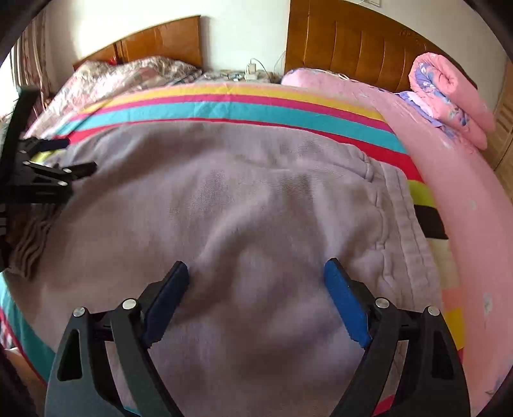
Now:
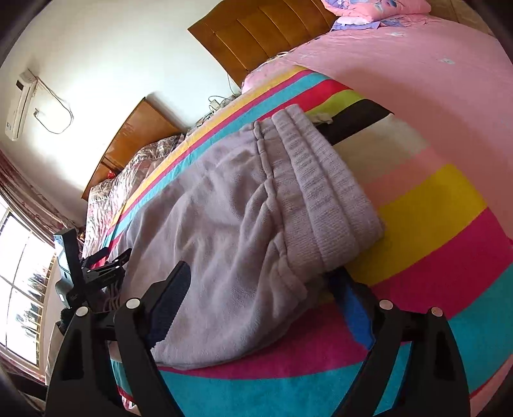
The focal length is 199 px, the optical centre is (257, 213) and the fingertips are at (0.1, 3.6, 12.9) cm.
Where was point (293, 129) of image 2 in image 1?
[402, 202]
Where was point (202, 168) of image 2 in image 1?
[274, 147]
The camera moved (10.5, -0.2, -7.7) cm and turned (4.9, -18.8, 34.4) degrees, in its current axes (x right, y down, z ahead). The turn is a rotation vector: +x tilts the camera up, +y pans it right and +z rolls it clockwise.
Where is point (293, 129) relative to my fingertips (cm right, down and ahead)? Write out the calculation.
In image 1: (402, 202)
Lens distortion: too large to triangulate
Depth by eye ≈ 17.0 cm
Right of the camera ≈ 3.3 cm
Down from the camera ≈ -7.7 cm
Offset = (right, down, depth) - fingertips = (3.3, -7.7, 17.0) - (0.1, 3.6, 12.9) = (3.2, -11.3, 4.1) cm
Between the fingers? no
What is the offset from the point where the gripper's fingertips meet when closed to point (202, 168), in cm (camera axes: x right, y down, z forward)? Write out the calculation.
In image 1: (274, 147)
Lens distortion: small
With the camera's turn undone = (274, 147) rotated by (-4.9, 18.8, -34.4) degrees = (301, 144)
Disparity in x = 301 - 202 = 99 px
Pixels from centre = 301 - 257 = 44 px
Depth = (focal length · move right - pixels from centre · move ahead) / disparity = (199 · 10.5 - 44 · (-7.7)) / 99 = (2089.5 - (-338.8)) / 99 = 2428.3 / 99 = 24.5 cm
Right of the camera ≈ -7.2 cm
Down from the camera ≈ -5.8 cm
Offset = (right, down, depth) - fingertips = (-7.2, -5.8, 24.5) - (0.1, 3.6, 12.9) = (-7.3, -9.4, 11.6) cm
Between the fingers? no
